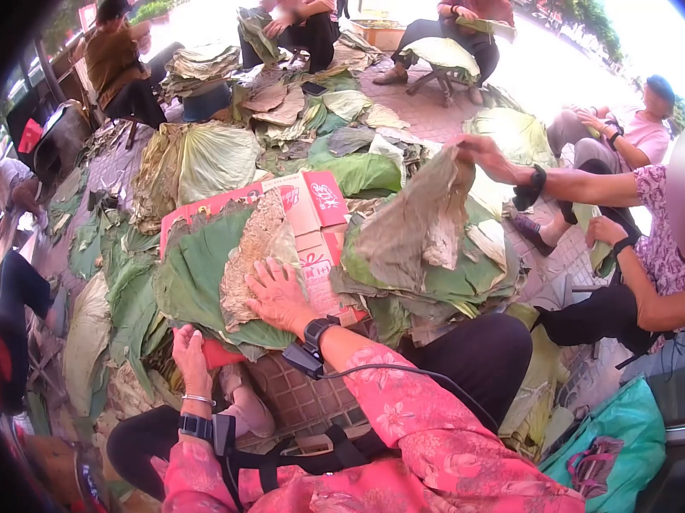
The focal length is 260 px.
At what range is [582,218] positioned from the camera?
1.816 feet

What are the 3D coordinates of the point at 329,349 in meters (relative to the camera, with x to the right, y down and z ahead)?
(-0.021, 0.140, 0.381)

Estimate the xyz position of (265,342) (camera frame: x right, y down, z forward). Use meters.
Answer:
(-0.139, 0.151, 0.438)

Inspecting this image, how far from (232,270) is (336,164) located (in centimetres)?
46.3

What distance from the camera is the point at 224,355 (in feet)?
1.437

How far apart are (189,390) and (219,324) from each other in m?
0.143

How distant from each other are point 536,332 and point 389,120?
1.004m

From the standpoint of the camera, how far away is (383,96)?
122.3 cm

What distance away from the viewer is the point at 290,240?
1.754 ft

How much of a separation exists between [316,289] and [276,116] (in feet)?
2.778

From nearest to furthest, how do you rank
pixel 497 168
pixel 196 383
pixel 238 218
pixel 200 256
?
pixel 196 383, pixel 497 168, pixel 200 256, pixel 238 218

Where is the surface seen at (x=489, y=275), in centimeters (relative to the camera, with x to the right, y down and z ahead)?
(29.8, 3.9, 47.5)

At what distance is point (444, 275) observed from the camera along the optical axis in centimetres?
48.3

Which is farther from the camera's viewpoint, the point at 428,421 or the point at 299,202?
the point at 299,202

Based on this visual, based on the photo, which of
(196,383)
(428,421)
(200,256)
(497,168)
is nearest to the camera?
(428,421)

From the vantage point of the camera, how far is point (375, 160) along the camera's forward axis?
73.6cm

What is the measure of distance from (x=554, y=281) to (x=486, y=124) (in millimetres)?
778

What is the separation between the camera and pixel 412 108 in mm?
1177

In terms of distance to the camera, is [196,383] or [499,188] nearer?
[196,383]

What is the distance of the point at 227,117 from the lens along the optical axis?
43.47 inches

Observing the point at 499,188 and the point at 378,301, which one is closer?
the point at 378,301

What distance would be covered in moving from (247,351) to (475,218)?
0.594m

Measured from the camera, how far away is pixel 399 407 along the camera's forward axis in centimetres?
25.5
